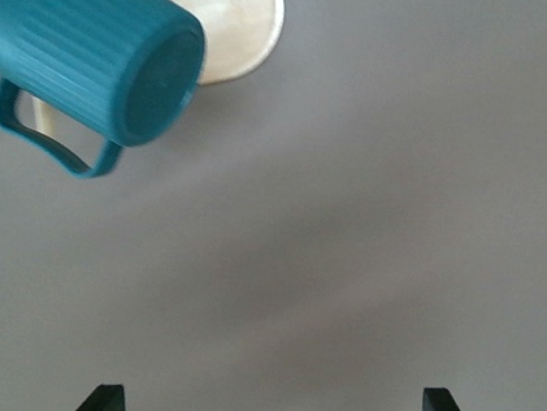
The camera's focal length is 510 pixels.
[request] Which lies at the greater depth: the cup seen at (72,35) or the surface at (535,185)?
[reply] the surface at (535,185)
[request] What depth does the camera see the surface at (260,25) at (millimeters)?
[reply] 488 mm
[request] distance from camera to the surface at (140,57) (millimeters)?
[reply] 240 mm
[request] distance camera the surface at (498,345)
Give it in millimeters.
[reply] 592 mm
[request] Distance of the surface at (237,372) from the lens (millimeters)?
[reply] 581 mm
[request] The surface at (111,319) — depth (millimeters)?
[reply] 558 mm
